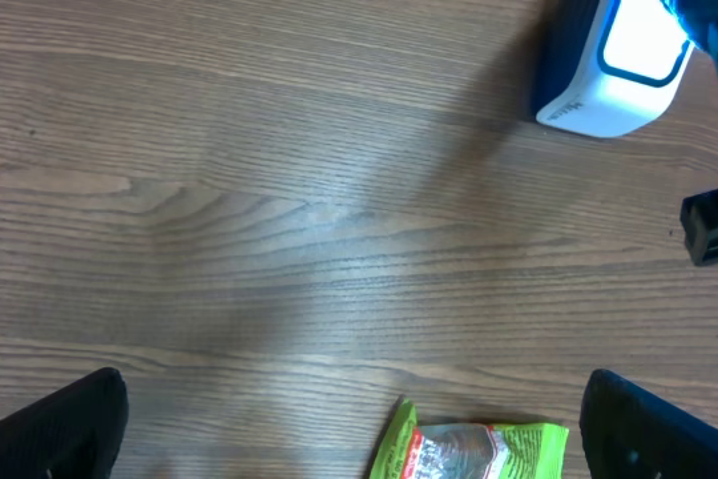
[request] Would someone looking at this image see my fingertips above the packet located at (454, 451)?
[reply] Yes.
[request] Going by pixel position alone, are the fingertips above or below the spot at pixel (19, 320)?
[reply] Below.
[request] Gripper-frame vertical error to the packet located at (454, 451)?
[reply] Down: 24.7 cm.
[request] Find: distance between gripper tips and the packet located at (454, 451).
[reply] 31.6 cm.
